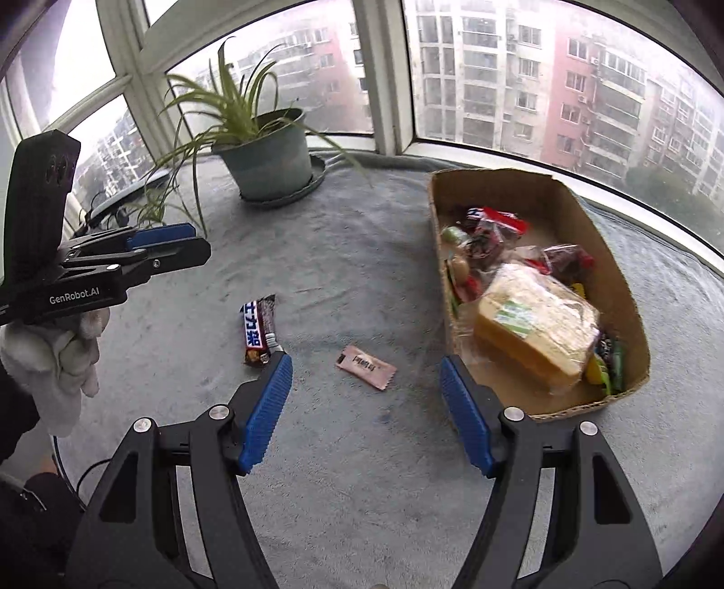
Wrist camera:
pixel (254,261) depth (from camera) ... 32.6 centimetres
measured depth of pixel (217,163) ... 57.2 centimetres
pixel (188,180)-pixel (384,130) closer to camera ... pixel (384,130)
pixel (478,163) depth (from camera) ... 37.1 centimetres
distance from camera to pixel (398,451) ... 18.0 centimetres
